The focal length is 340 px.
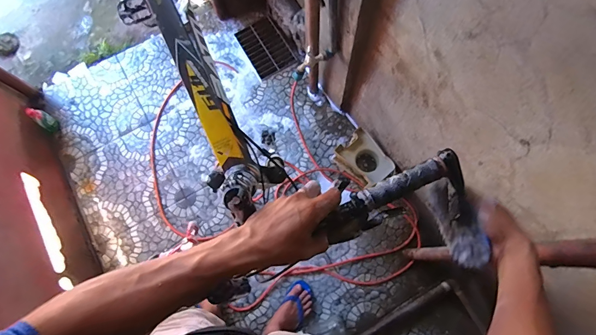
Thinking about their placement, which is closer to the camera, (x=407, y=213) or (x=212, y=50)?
(x=407, y=213)

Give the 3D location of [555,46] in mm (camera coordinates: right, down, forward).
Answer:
(407, -191, 530)

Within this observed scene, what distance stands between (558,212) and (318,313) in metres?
0.918

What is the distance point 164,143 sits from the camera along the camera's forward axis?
1.541 m

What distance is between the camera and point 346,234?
48.7cm

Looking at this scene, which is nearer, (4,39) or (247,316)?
(247,316)

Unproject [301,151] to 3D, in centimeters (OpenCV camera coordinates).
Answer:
(1.8, -7.2, 152.1)

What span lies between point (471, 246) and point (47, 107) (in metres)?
1.812

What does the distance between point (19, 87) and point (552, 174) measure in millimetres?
2000

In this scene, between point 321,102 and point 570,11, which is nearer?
point 570,11

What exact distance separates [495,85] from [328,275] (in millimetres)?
951

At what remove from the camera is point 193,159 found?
151.3 centimetres

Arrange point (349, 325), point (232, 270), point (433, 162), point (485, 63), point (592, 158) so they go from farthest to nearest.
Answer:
1. point (349, 325)
2. point (485, 63)
3. point (592, 158)
4. point (433, 162)
5. point (232, 270)

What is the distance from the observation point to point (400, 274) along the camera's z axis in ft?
4.467

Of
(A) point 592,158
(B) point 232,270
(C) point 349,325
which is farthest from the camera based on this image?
(C) point 349,325

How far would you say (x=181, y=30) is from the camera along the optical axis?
0.525m

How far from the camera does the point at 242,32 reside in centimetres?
169.5

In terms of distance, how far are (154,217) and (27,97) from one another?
820 mm

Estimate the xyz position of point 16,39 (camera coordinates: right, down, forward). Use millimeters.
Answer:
(-1424, -648, 1711)

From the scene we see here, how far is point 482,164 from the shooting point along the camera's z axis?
0.867 m

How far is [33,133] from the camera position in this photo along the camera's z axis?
1464 millimetres

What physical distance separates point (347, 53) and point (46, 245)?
1.123 metres

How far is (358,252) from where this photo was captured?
4.571ft
